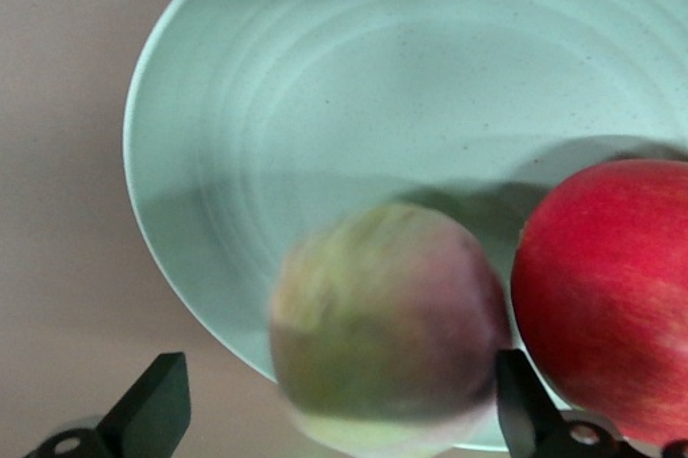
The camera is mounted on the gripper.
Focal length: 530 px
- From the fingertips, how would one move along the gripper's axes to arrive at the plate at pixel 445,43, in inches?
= right 1.2, then up 3.9, then forward 0.0
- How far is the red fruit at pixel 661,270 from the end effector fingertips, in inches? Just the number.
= 3.8
